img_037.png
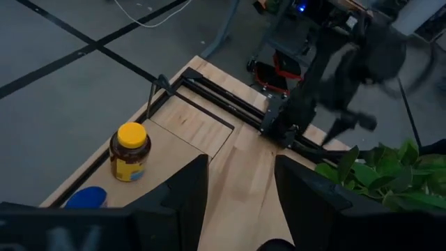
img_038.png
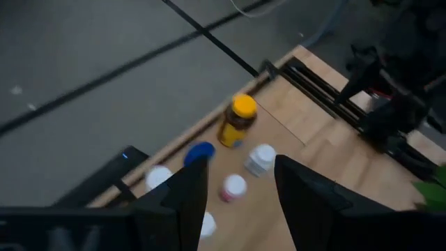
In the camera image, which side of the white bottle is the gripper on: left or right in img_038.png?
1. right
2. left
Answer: 2
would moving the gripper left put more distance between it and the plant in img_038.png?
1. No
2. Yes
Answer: 2
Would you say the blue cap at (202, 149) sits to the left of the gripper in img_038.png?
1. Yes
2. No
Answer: 1
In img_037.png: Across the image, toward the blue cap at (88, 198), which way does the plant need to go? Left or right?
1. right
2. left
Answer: 2
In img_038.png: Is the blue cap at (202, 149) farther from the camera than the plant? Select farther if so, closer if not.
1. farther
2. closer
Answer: 1
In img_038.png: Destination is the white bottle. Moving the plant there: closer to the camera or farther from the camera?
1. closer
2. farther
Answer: 2
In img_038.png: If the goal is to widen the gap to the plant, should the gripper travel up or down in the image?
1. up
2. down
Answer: 1
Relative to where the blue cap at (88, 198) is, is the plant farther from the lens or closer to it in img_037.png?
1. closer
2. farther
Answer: 1
